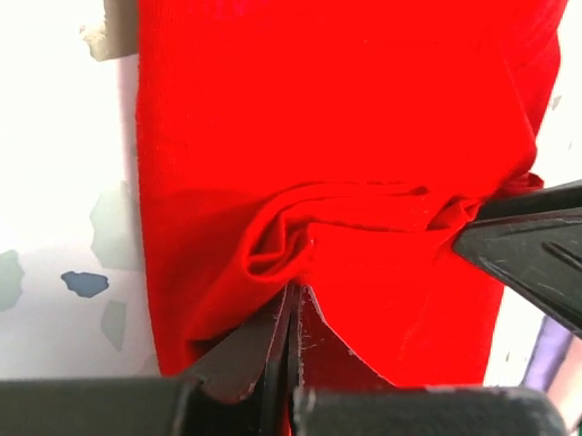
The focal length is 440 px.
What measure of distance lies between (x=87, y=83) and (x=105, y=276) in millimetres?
46

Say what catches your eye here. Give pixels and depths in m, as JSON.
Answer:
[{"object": "red cloth", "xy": [288, 241], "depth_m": 0.142}]

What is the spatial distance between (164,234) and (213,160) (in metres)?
0.023

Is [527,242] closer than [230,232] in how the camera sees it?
No

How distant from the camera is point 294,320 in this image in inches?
4.21

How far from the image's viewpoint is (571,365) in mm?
402

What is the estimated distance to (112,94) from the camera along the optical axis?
9.9cm

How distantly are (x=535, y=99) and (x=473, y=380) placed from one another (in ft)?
0.554

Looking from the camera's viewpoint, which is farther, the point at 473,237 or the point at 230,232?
the point at 473,237

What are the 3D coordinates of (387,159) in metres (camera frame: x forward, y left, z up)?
(0.162, -0.036, 0.022)

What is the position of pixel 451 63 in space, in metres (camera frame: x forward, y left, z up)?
(0.166, -0.062, 0.060)

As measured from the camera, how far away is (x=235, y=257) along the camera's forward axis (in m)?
0.128

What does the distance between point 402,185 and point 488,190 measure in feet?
0.172

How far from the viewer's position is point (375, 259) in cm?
16.9

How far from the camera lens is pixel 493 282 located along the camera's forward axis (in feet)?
0.784

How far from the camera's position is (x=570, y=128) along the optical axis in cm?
30.4

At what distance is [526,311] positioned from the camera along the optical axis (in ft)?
1.208

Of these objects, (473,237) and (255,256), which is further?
(473,237)
